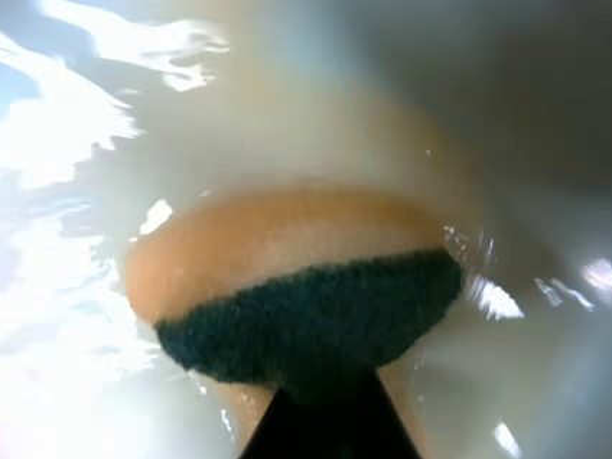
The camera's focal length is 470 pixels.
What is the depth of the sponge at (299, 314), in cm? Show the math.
Actual size: about 6.1 cm
Edges: (137, 311), (443, 317)
Size in pixels = sqrt((443 - 137)^2 + (317 - 311)^2) = 306 px
Distance from the camera = focal length * actual size / size in pixels = 470 * 6.1 / 306 = 9.4 cm
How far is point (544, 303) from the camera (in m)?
0.100
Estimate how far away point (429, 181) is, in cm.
8.8
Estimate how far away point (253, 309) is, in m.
0.090
